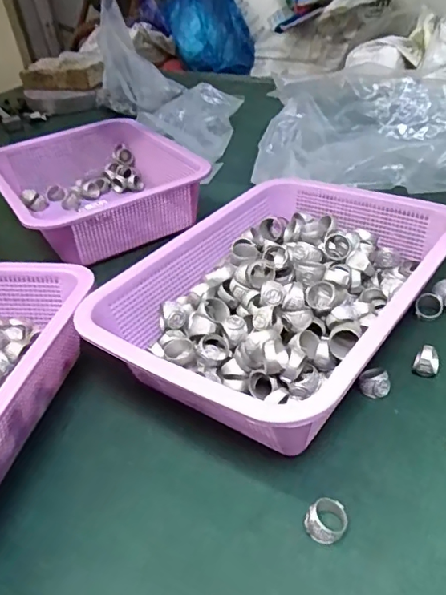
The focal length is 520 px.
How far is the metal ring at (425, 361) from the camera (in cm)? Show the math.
Edges: (425, 344), (425, 377)
True size ≈ 2.7 cm
Size in pixels = 377 − 344 = 33 px
Depth = focal length × true size ÷ size in pixels = 520 × 2.7 ÷ 33 = 42.5 cm
